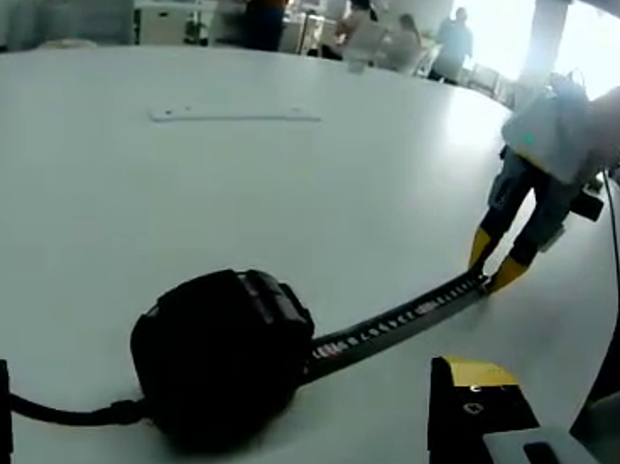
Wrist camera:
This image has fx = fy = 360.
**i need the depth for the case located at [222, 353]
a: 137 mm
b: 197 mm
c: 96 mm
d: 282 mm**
a

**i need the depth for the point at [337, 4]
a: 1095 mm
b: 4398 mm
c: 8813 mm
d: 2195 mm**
b

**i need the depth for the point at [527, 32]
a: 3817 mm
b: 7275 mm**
a

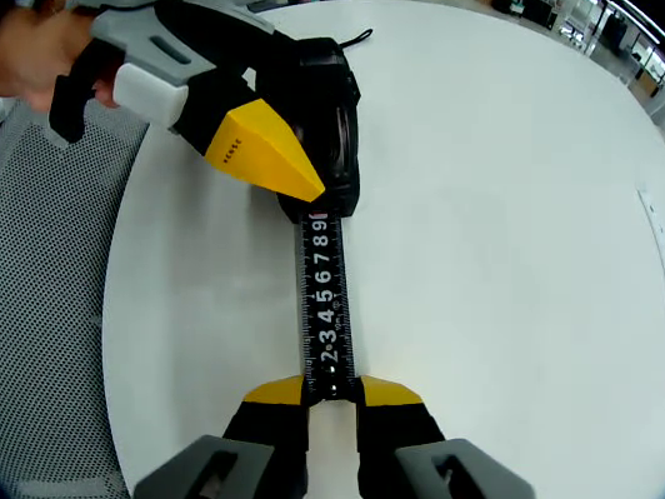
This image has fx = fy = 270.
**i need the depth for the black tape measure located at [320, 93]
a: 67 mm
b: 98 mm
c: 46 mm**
b

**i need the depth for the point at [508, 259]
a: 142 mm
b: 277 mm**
a

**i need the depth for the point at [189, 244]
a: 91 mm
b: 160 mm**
b

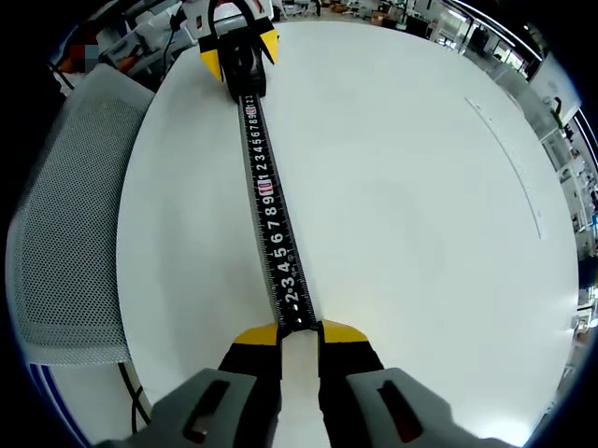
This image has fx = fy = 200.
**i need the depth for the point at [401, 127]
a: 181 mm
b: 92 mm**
a

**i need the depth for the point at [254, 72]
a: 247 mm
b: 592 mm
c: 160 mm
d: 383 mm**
c

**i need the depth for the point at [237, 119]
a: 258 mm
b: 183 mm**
b

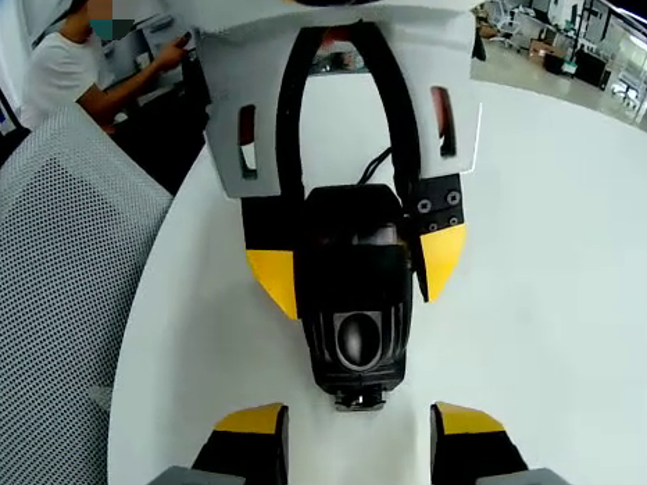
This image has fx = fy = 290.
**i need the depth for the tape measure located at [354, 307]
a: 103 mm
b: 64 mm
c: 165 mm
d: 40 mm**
a

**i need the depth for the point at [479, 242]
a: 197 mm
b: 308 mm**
a

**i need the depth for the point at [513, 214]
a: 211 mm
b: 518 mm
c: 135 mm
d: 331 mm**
a

